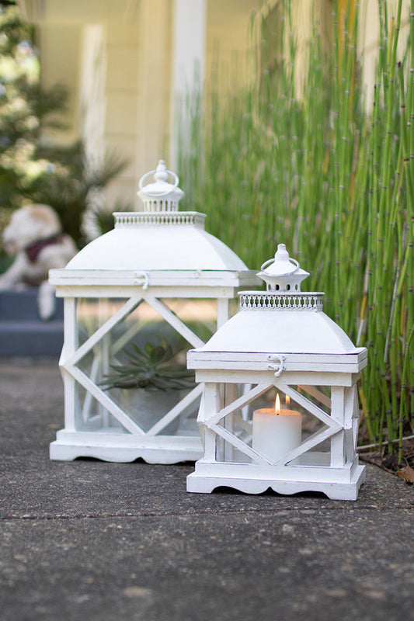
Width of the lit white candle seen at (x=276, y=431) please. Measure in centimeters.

That'd be about 7 cm.

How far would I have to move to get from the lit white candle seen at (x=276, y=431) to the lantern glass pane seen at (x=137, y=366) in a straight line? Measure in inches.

13 in or so.

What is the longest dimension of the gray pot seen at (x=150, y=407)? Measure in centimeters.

Roughly 11 cm at its longest.

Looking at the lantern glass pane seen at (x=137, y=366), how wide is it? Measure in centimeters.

Roughly 23 cm.

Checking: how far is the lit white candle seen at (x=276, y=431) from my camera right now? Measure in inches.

Maybe 65 in.

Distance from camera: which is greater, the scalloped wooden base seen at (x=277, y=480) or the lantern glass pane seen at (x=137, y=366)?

Probably the lantern glass pane.

